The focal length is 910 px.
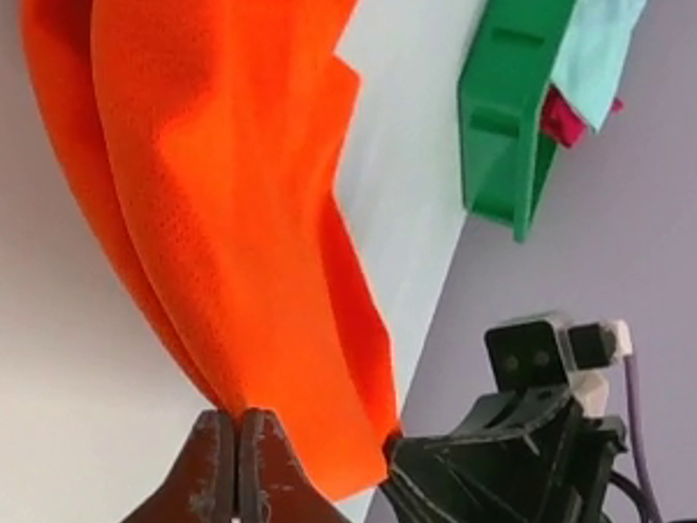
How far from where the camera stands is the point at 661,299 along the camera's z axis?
896 mm

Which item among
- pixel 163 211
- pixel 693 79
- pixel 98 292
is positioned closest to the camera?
pixel 163 211

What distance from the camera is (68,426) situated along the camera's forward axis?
0.891 feet

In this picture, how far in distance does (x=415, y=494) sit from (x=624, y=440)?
0.121 m

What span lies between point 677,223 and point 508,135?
0.944 ft

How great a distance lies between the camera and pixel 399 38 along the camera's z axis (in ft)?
1.653

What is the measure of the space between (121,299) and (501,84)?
45.5 cm

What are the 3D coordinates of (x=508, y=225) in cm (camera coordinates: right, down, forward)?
(14.6, -3.4, 86.9)

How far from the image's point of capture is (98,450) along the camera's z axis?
0.968 ft

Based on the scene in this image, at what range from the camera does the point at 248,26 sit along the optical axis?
29.0 cm

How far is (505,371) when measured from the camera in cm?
46.2

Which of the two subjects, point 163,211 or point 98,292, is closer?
point 163,211

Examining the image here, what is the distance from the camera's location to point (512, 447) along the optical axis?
393 mm

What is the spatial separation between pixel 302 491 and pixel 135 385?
218 millimetres

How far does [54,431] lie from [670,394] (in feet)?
2.391

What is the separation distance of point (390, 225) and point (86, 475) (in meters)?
0.350

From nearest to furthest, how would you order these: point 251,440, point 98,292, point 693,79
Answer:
point 251,440
point 98,292
point 693,79

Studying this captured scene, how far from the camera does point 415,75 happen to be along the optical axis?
56.1 cm

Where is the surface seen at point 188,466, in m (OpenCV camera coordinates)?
(-0.020, 0.025, 0.109)

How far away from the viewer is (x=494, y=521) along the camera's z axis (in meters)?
0.376

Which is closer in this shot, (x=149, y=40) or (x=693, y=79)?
(x=149, y=40)

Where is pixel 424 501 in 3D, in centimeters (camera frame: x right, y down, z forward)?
(3.0, 9.7, 36.7)
